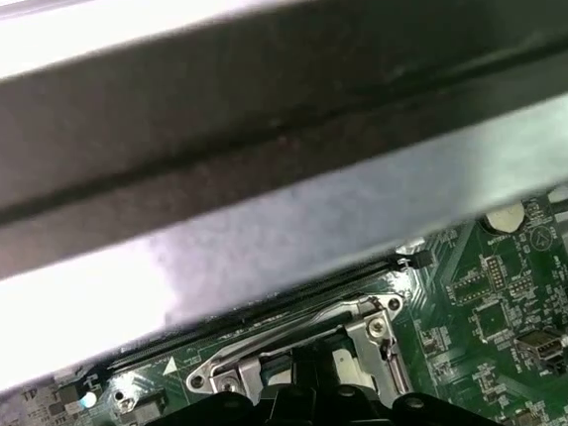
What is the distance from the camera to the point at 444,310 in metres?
0.19

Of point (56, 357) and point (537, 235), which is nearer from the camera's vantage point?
point (56, 357)

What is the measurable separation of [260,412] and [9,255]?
90 mm

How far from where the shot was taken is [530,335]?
190mm

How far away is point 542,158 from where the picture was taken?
0.03 meters

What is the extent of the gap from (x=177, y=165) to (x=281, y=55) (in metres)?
0.01

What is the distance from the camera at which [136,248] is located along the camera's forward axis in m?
0.03

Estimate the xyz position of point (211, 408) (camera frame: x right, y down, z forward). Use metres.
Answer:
(-0.018, 0.048, 0.097)

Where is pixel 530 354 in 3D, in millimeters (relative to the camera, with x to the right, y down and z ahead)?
(121, 69, 190)

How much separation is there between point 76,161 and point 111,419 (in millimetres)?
177

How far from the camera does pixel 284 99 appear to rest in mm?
26

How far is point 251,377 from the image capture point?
163mm

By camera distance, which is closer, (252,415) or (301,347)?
(252,415)

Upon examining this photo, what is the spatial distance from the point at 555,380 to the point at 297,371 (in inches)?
5.78

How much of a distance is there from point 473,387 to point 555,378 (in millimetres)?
45

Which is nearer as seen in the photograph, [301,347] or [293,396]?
[293,396]

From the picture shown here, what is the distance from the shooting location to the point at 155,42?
0.03 meters

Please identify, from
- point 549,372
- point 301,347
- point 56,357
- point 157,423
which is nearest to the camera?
point 56,357

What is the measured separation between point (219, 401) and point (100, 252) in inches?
3.48

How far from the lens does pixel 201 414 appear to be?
0.09m

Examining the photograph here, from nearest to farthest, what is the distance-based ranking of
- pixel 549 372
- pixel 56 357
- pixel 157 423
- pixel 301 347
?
1. pixel 56 357
2. pixel 157 423
3. pixel 301 347
4. pixel 549 372

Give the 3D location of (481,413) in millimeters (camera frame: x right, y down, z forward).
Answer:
(95, 97, 187)

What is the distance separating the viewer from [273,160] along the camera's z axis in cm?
2.7
